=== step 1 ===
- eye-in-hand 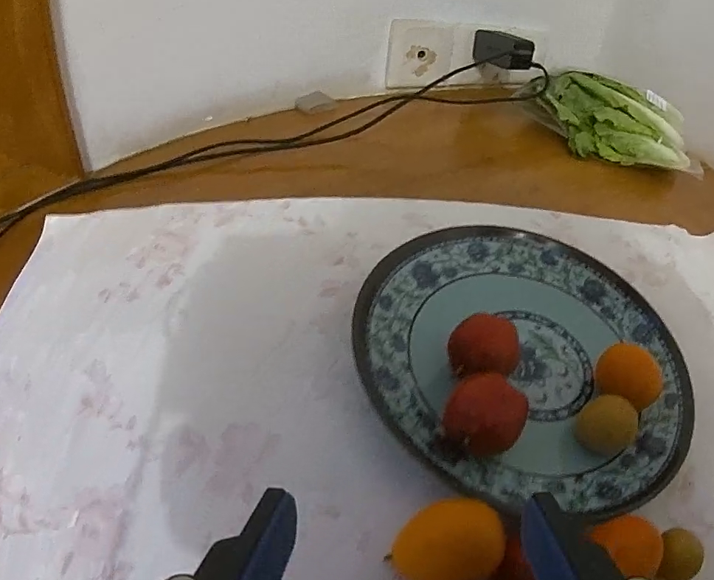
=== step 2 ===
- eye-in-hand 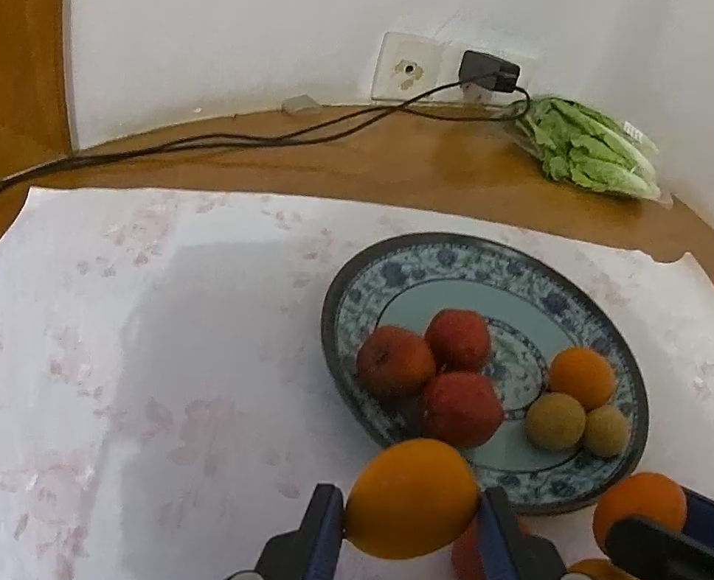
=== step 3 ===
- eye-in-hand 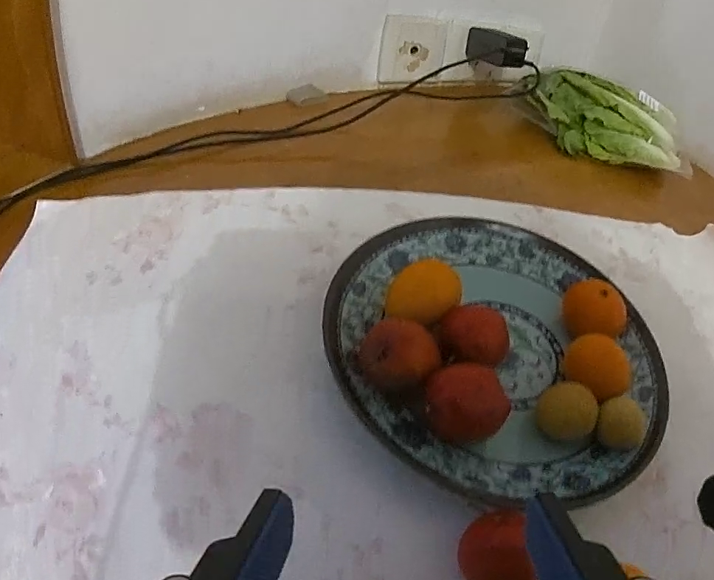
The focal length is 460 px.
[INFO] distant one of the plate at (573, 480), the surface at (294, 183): The surface at (294, 183)
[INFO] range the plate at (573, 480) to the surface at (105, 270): 273 mm
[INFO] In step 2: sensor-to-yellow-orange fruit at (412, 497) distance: 101 mm
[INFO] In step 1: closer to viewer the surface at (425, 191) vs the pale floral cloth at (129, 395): The pale floral cloth at (129, 395)
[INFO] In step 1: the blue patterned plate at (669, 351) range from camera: 199 mm
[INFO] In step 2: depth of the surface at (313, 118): 448 mm
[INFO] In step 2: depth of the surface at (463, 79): 532 mm
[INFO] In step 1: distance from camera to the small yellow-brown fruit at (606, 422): 158 mm
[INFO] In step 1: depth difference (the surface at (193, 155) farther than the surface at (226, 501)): 207 mm
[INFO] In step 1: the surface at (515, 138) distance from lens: 430 mm
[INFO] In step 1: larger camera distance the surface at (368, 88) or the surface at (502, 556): The surface at (368, 88)
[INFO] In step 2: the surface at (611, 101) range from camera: 629 mm
